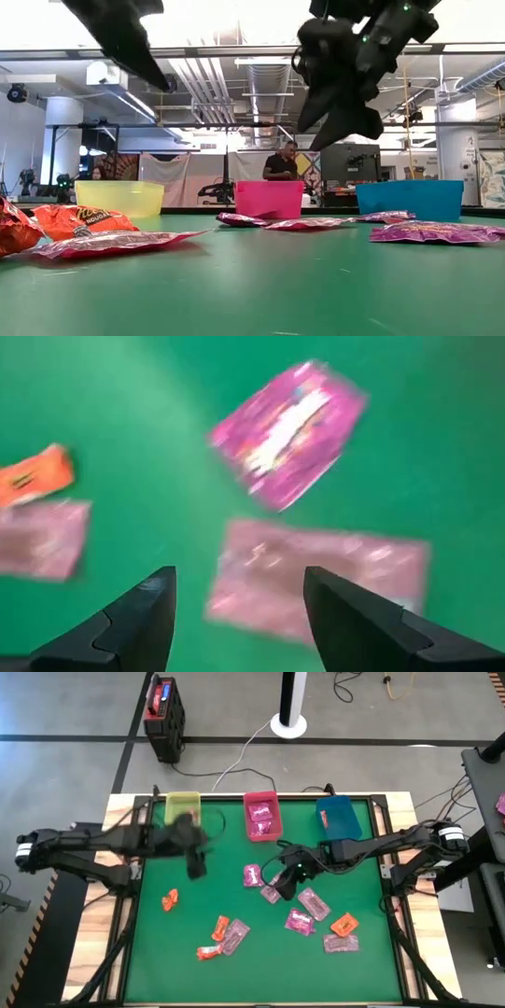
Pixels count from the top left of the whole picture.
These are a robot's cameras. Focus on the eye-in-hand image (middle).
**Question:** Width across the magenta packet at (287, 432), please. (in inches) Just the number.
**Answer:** 3.3

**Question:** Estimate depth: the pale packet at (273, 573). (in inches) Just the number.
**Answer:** 8.0

